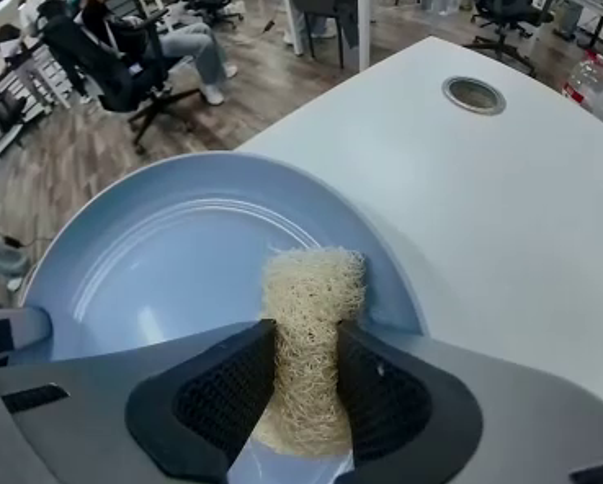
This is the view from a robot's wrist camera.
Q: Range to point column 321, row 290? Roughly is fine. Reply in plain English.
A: 11 cm or so.
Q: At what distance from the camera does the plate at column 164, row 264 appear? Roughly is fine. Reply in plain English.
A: Looks like 16 cm.
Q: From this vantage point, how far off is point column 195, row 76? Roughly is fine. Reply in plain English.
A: Estimated at 184 cm.
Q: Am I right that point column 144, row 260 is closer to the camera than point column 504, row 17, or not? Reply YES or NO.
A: YES
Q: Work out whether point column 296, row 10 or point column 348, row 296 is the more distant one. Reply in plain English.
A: Point column 296, row 10 is further.
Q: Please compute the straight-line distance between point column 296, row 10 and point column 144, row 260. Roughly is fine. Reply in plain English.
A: About 213 cm.
